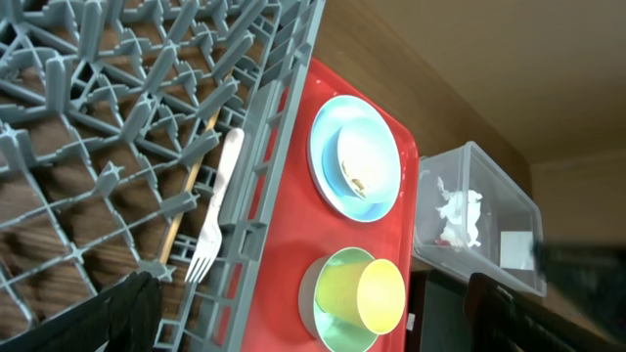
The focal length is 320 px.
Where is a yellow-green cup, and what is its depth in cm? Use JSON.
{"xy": [359, 294], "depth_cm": 31.5}
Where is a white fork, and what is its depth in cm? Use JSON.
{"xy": [209, 239], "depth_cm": 28.5}
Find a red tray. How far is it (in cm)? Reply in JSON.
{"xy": [311, 231], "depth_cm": 39.9}
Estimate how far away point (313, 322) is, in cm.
34.6
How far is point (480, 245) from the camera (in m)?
0.67
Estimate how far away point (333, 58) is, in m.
0.49
